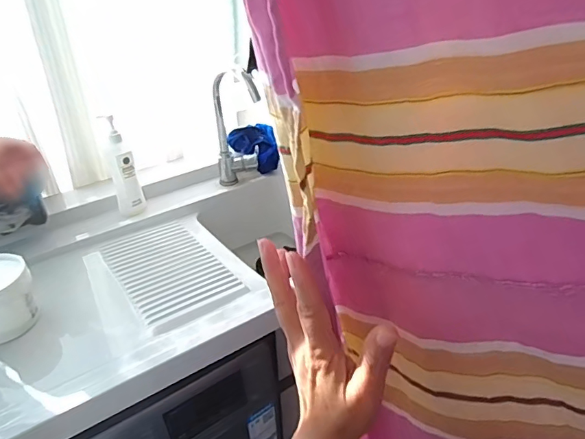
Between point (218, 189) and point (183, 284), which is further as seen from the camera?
point (218, 189)

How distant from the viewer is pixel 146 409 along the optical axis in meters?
0.721

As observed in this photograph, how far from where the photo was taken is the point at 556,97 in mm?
277

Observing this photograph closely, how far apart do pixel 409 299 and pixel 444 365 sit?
7.2cm

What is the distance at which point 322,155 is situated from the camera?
380 mm

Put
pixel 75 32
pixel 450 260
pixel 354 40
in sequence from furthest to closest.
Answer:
pixel 75 32 → pixel 450 260 → pixel 354 40

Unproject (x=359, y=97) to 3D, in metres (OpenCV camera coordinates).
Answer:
(0.046, -0.084, 0.325)

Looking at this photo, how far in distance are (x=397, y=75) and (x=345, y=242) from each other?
16.5 cm

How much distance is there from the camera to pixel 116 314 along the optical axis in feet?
3.999

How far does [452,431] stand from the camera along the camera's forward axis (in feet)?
1.462

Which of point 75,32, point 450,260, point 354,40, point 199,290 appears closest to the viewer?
point 354,40

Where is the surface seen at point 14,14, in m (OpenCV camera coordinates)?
(-0.704, -0.519, 1.184)

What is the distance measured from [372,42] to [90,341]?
1067 millimetres

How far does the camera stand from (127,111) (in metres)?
1.112

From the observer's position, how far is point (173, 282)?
86.4 centimetres

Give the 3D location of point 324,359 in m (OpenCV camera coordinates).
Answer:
(0.022, 0.099, 0.335)

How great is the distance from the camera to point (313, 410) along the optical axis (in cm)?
34.2

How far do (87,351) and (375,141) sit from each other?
101.3 cm

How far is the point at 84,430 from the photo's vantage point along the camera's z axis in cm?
67.6

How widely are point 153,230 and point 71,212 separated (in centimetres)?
25.0

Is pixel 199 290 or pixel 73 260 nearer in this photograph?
pixel 199 290

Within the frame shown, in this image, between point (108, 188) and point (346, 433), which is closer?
point (346, 433)

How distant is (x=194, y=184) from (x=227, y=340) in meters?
0.502
